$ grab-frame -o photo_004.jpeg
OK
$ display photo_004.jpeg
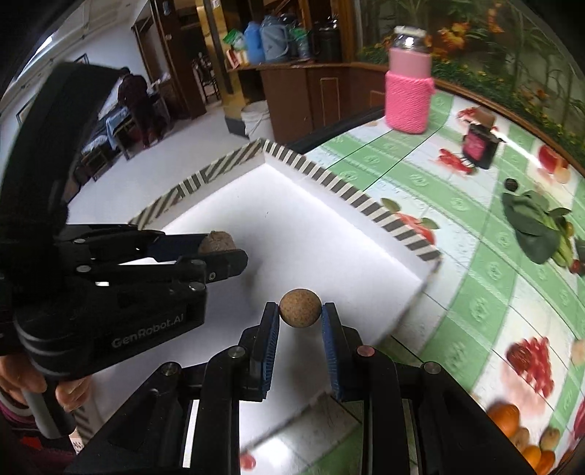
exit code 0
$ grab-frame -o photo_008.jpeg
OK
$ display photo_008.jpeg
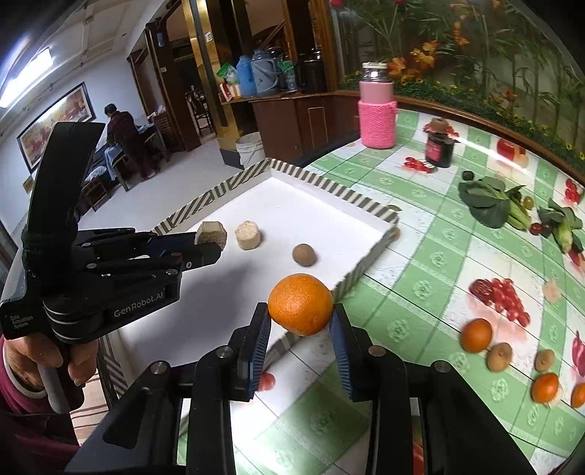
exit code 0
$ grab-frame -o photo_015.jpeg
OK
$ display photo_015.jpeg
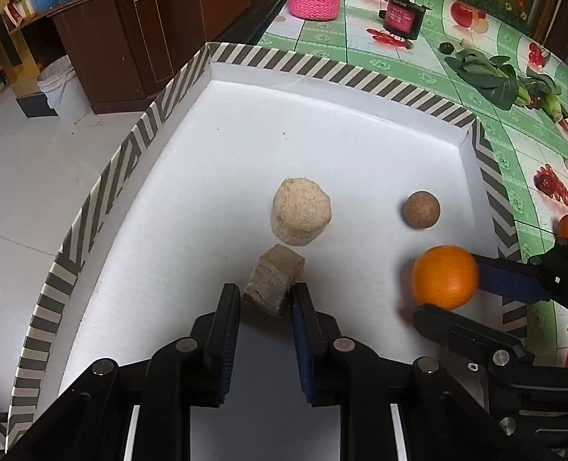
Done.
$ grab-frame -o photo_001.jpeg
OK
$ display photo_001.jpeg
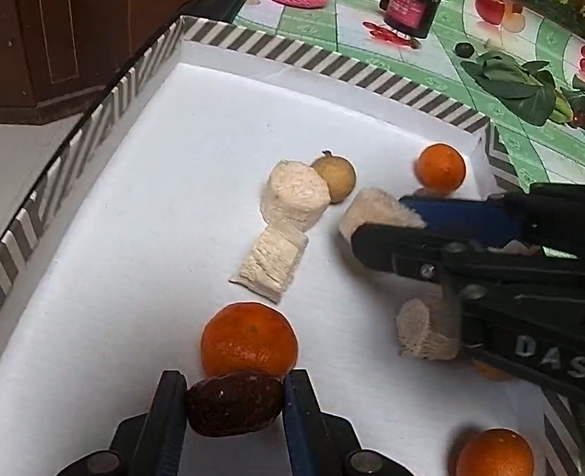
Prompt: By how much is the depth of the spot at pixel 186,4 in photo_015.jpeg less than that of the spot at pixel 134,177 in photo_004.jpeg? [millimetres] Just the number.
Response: 1129

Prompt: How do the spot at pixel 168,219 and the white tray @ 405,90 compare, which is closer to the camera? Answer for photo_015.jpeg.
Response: spot at pixel 168,219

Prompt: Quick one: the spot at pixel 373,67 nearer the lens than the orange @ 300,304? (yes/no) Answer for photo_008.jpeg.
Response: No.

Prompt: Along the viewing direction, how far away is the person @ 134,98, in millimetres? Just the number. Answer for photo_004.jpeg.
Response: 1838

